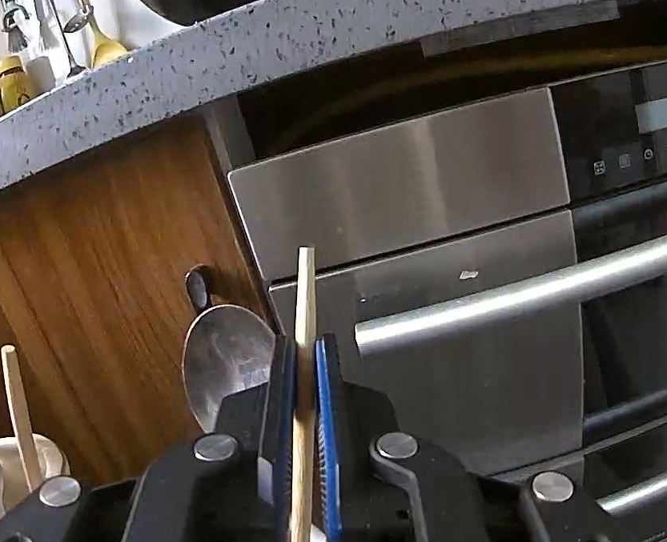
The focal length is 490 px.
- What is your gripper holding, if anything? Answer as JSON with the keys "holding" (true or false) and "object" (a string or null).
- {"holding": true, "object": "thin wooden stick"}
- How far is the steel oven at pixel (627, 267) from me, looking through this camera? Use millimetres.
- Approximately 249 mm
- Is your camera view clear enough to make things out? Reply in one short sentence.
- Yes, the view is reasonably sharp and bright enough to make out the main objects.
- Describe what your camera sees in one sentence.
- A black gripper holds a thin wooden stick upright in a kitchen, with a stainless steel oven, a brown wood panel, a speckled grey countertop and a metal spoon-like utensil behind it.
